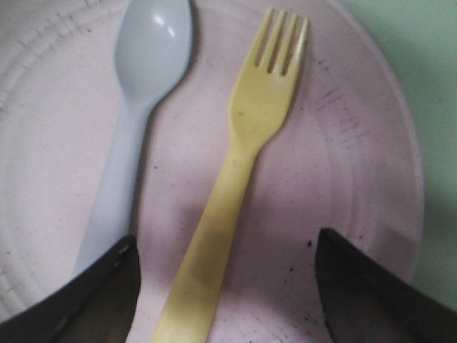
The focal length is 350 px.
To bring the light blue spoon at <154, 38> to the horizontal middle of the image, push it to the right.
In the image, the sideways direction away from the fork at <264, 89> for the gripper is left.
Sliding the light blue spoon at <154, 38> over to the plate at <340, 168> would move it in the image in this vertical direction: down.
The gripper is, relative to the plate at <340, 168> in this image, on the left.
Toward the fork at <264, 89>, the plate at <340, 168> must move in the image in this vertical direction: up.
